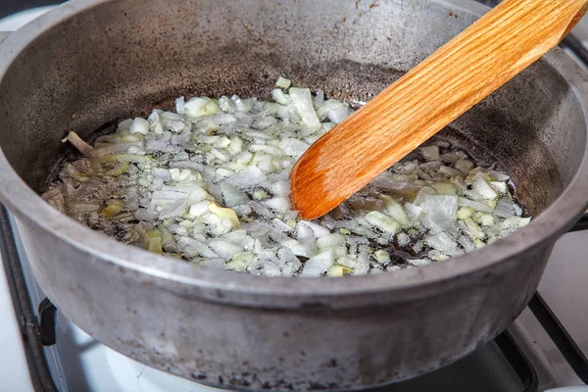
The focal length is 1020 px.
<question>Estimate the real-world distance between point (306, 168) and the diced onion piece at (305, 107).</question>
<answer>6.4 centimetres</answer>
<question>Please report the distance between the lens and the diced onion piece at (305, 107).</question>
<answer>44.8 centimetres</answer>
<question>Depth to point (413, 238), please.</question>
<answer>39.0 centimetres</answer>
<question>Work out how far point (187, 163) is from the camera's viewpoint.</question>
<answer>41.7 centimetres</answer>
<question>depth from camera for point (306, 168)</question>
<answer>39.2 centimetres</answer>
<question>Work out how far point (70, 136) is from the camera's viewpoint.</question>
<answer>42.1 centimetres</answer>
